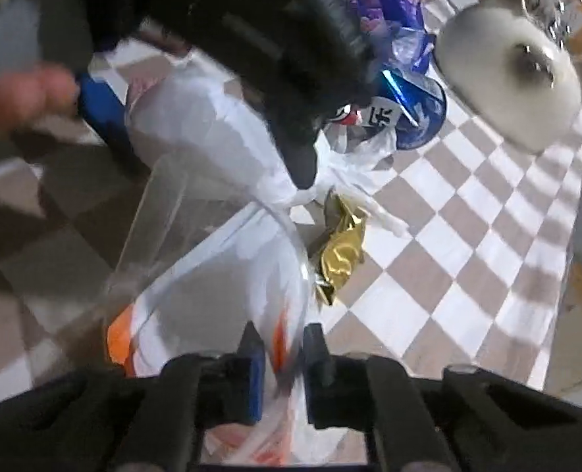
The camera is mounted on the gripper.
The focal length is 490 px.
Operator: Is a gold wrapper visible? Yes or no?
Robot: Yes
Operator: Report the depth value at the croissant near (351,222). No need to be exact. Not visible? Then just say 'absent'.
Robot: absent
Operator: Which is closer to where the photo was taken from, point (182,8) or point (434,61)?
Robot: Point (182,8)
